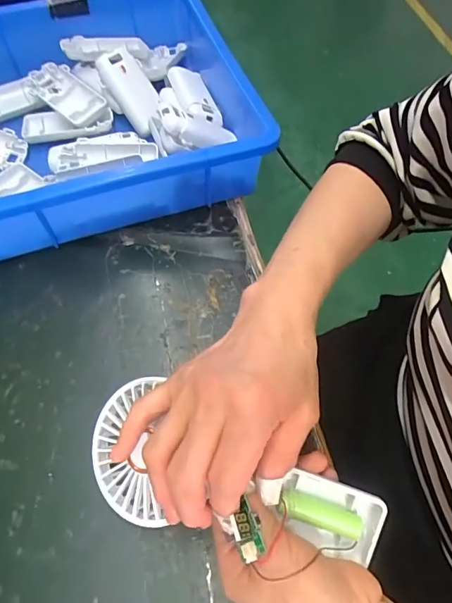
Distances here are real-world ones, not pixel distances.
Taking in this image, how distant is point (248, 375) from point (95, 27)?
51.1 cm

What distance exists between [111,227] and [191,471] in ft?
0.881

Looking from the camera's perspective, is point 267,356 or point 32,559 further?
point 32,559

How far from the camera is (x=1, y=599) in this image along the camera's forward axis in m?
0.272

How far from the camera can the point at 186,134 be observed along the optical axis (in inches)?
15.14

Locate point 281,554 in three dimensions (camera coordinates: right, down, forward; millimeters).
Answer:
(28, 127, 214)

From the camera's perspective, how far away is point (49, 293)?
38.2 centimetres

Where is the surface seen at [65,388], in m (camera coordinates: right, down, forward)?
(-0.129, 0.070, 0.339)

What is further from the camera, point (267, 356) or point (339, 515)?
point (339, 515)

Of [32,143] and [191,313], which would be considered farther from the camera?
[32,143]

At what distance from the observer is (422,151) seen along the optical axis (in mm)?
291

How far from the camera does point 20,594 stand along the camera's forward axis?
0.898 ft

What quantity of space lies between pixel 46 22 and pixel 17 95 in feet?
0.295

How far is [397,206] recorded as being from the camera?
0.338m

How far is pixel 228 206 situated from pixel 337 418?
233 millimetres

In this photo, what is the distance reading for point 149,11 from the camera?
0.516m

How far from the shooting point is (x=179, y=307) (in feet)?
1.228

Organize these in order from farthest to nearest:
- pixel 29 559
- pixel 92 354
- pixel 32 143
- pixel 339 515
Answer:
pixel 32 143
pixel 92 354
pixel 29 559
pixel 339 515

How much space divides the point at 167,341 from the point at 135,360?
0.100 feet

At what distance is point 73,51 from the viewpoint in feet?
1.626

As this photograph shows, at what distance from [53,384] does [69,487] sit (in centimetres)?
8.0

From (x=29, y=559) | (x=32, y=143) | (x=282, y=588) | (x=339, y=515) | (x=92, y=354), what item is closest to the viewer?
(x=282, y=588)

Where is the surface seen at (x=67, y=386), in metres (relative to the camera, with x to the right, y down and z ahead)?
(-0.127, 0.068, 0.340)
